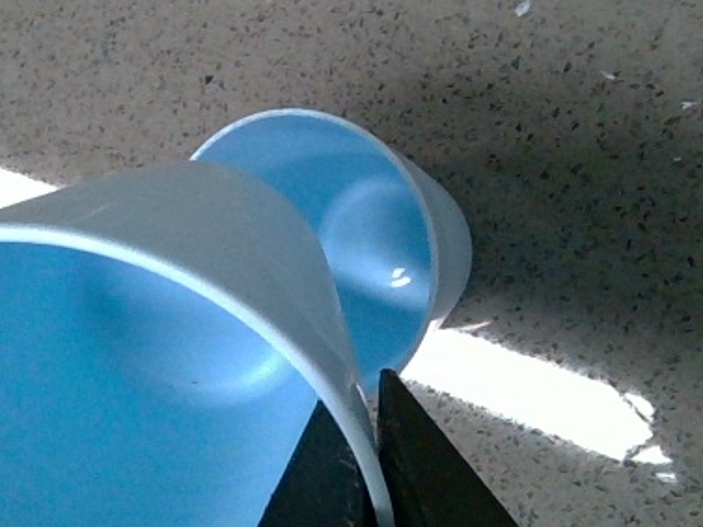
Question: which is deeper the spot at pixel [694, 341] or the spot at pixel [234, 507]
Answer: The spot at pixel [694, 341].

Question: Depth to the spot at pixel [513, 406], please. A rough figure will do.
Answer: 10 inches.

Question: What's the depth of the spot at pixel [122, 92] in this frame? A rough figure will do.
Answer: 12 inches.

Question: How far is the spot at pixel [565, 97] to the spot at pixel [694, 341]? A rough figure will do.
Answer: 3 inches.

